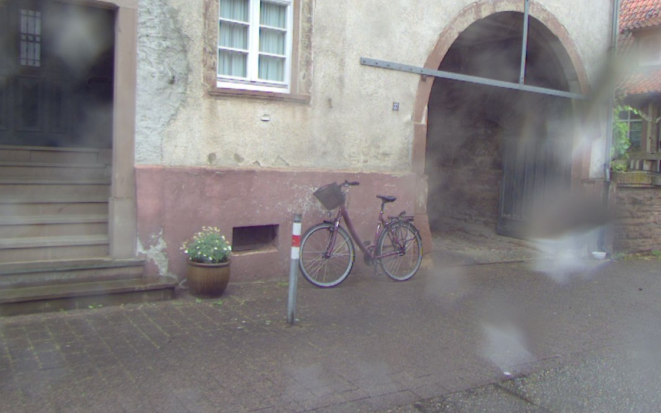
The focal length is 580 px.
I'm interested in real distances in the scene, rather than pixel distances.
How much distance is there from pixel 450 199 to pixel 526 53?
3.33 metres

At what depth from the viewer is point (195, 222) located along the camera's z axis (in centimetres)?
603

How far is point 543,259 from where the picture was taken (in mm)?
9185

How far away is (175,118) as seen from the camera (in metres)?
5.89

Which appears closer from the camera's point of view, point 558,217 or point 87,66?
point 87,66

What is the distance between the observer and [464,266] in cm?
817

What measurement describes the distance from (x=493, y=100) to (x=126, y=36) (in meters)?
7.88

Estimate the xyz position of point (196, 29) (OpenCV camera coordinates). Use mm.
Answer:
(-1413, -1797, 6008)

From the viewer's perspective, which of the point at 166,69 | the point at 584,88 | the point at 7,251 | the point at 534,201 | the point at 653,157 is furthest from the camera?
the point at 653,157

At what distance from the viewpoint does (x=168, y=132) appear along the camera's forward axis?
5890 millimetres

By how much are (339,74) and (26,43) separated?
3780mm

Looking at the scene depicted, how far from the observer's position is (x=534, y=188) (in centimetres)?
1072

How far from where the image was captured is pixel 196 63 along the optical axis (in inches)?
235

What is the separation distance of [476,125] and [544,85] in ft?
9.12

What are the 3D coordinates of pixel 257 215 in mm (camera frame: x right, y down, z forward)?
(-817, 98, 6446)

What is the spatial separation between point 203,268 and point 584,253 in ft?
23.3

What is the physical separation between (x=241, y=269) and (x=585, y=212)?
6.58m

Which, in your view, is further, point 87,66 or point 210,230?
point 87,66

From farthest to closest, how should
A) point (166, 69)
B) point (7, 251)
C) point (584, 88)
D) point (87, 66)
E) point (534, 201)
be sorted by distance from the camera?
point (534, 201) → point (584, 88) → point (87, 66) → point (166, 69) → point (7, 251)

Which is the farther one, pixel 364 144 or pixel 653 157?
pixel 653 157

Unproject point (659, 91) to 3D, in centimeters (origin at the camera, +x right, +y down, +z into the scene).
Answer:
(1053, -356, 1869)

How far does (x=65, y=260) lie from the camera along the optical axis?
558 centimetres

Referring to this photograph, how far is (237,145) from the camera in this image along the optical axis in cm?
633
